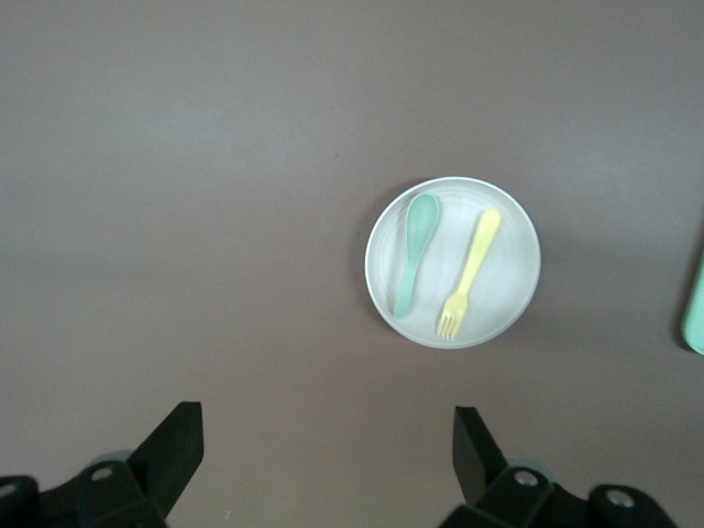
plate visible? Yep
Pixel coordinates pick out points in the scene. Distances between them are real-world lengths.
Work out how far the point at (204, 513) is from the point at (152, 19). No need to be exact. About 62 cm.
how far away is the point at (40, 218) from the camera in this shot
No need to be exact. It's about 51 cm away.
